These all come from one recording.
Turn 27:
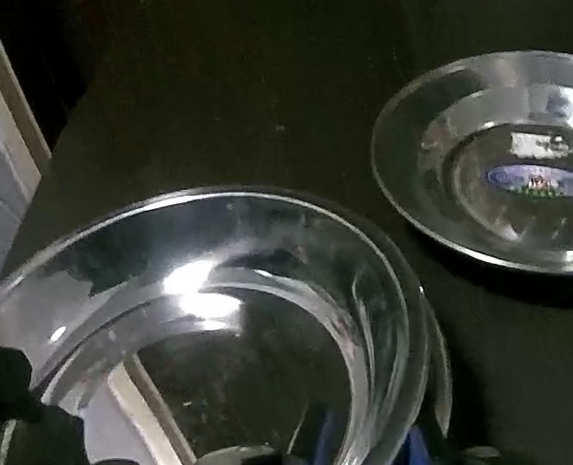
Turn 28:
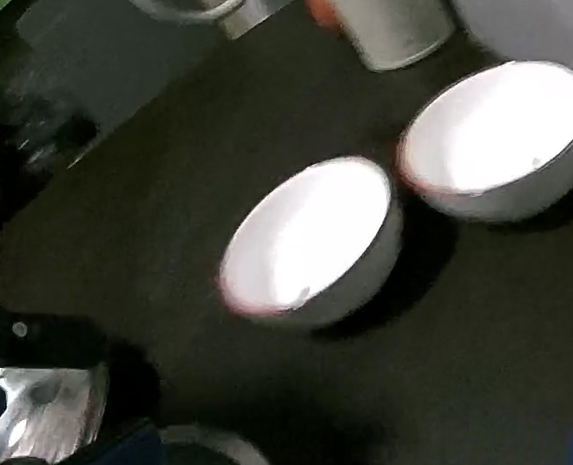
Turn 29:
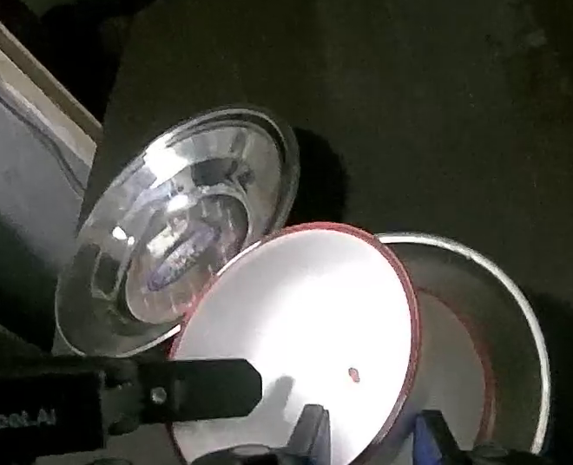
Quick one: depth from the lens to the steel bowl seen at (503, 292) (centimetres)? 18.9 cm
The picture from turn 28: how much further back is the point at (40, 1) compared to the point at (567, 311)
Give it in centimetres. 89.4 cm
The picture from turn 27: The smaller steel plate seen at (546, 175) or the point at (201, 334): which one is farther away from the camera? The smaller steel plate seen at (546, 175)
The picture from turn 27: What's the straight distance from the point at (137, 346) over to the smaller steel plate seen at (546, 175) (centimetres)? 19.5 cm
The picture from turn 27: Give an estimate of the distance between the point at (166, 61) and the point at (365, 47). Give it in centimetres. 13.7 cm
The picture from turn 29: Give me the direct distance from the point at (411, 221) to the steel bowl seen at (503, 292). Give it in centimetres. 10.6 cm
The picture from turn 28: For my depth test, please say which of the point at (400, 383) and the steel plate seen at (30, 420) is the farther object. The steel plate seen at (30, 420)
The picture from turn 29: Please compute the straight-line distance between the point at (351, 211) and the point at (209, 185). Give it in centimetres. 9.6 cm
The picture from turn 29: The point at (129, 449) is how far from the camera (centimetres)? 30.3 cm
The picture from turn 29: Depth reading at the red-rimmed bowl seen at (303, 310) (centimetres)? 18.8 cm
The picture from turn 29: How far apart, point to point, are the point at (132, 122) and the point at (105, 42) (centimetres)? 150.4 cm
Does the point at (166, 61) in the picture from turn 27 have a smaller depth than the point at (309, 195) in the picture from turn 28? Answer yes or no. No
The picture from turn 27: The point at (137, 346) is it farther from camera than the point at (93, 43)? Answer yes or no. No
